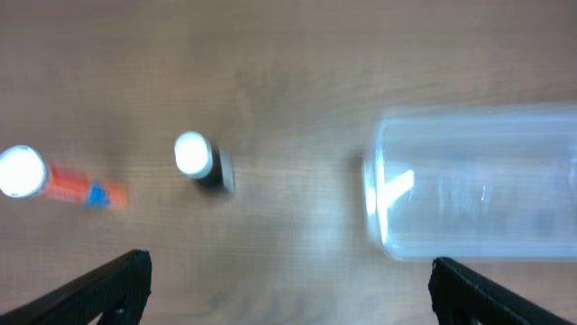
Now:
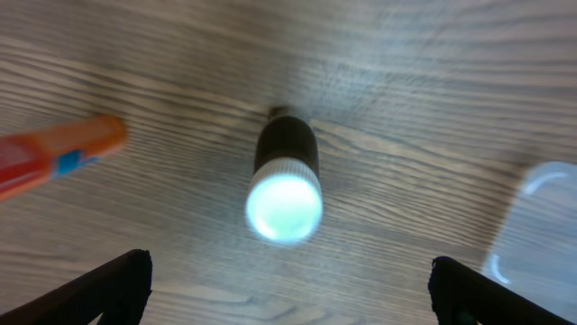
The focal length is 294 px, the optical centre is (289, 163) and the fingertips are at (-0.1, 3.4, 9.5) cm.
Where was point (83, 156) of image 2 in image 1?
[106, 194]
